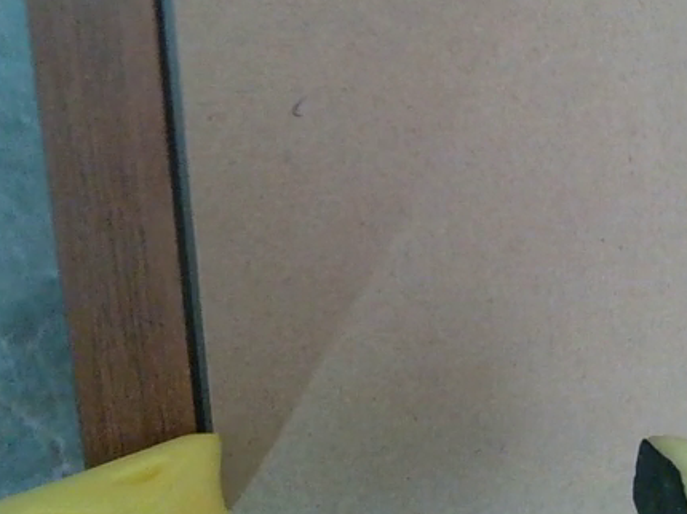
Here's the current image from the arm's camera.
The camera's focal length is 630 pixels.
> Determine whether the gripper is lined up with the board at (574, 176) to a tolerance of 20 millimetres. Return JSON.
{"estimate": false}
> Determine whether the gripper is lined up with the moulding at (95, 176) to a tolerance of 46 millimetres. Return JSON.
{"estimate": false}
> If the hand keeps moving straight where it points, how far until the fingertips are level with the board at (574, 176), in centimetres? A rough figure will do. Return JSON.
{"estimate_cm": 5}
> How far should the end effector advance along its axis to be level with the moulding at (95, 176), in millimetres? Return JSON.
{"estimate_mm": 16}
